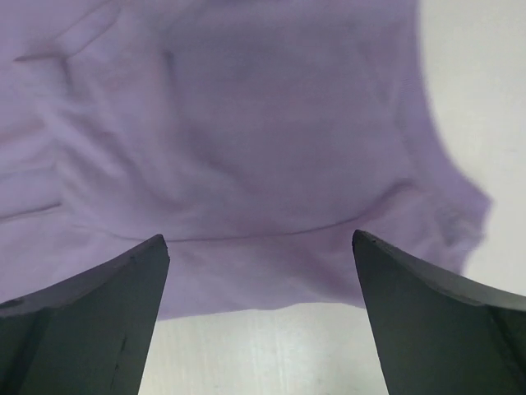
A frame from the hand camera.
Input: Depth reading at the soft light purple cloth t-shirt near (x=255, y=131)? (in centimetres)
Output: 20.4 cm from the camera.
